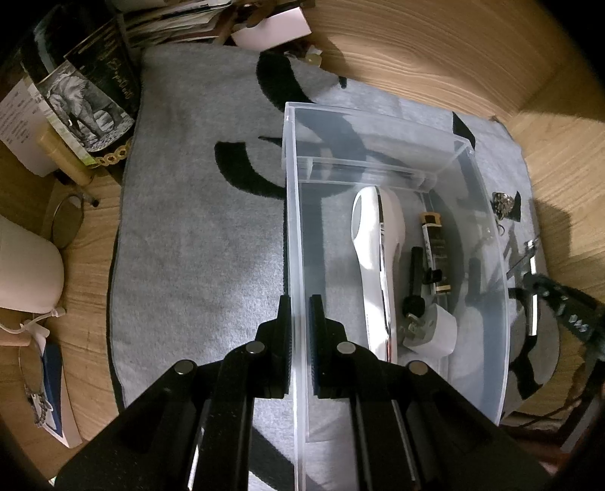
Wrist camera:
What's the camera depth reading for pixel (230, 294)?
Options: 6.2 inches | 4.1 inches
6.2 inches
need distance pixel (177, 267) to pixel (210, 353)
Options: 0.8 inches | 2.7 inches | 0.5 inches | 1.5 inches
2.7 inches
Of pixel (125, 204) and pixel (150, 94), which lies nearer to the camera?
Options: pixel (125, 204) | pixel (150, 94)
pixel (150, 94)
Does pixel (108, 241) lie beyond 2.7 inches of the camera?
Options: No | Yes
Yes
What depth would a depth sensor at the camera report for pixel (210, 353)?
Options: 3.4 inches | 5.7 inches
5.7 inches
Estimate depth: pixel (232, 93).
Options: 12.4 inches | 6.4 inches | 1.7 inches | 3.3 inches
6.4 inches
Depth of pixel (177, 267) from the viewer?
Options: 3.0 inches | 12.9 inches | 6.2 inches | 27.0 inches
6.2 inches
